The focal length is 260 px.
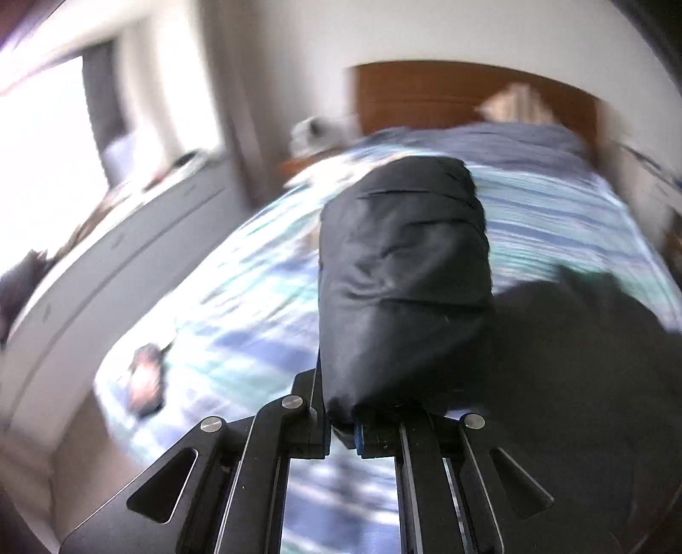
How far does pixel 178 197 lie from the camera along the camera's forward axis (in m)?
1.44

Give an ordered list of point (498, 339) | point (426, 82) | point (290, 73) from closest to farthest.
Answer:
point (498, 339), point (426, 82), point (290, 73)

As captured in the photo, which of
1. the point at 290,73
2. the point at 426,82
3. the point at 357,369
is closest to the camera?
the point at 357,369

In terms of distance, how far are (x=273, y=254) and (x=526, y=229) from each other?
2.283 ft

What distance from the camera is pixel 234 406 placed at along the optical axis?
0.33 meters

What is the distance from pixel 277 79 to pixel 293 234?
1.82 metres

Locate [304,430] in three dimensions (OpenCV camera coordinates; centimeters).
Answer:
(-1.1, 4.9, 7.8)

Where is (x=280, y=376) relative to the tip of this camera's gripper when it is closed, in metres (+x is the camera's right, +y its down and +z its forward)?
(-0.085, 0.103, 0.238)

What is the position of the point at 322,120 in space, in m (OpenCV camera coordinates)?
(-0.121, -1.244, 1.714)

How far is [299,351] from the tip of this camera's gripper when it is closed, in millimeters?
287

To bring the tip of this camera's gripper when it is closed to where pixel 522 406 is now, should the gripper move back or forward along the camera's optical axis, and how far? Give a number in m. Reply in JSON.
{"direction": "forward", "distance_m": 0.103}

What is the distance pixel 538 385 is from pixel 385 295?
32.3 cm

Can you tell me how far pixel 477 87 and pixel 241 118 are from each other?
165.1cm

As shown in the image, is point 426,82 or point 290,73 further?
point 290,73

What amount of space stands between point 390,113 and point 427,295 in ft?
5.80

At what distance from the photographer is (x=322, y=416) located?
0.275ft

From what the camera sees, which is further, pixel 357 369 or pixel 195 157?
pixel 195 157

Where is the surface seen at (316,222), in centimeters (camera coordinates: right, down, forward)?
(-6.2, -17.4, 72.5)

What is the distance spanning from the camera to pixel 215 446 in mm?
66

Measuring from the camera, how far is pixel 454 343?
7.7 cm

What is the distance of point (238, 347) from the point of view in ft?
1.38

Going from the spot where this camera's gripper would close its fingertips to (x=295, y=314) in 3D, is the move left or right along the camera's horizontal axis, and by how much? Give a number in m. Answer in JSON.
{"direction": "left", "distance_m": 0.077}

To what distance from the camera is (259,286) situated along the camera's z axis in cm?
54.6

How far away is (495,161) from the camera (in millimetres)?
1021

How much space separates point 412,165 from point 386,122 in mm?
1725

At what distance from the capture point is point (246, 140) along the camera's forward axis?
1690 millimetres

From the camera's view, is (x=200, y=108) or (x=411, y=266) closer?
(x=411, y=266)
